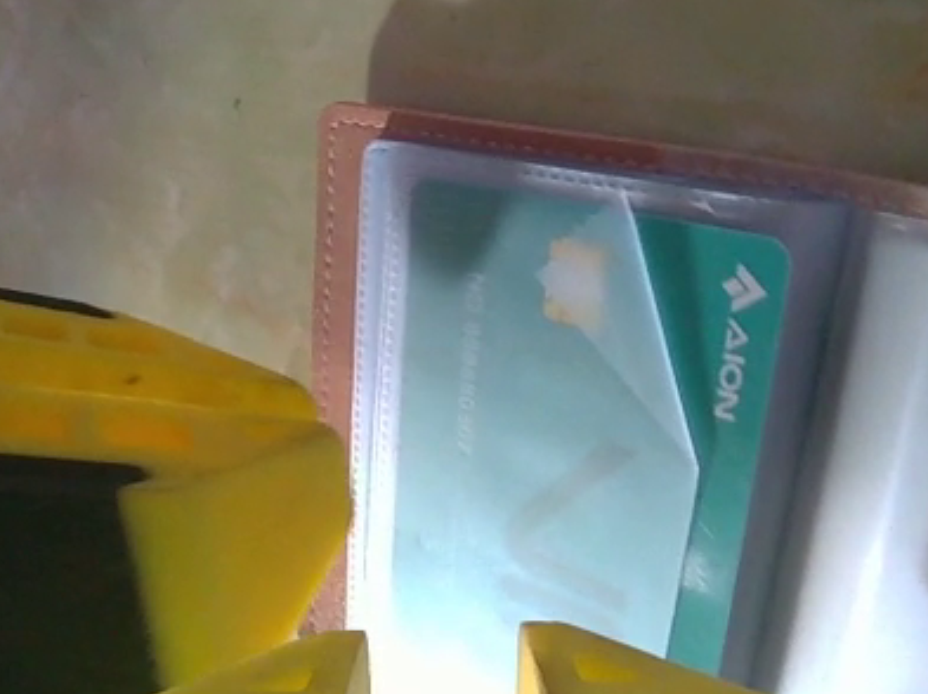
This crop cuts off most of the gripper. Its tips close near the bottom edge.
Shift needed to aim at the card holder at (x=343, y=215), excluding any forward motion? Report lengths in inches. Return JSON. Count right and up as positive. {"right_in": -0.6, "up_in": 0.8}
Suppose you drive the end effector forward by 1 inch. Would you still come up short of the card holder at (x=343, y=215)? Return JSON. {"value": true}
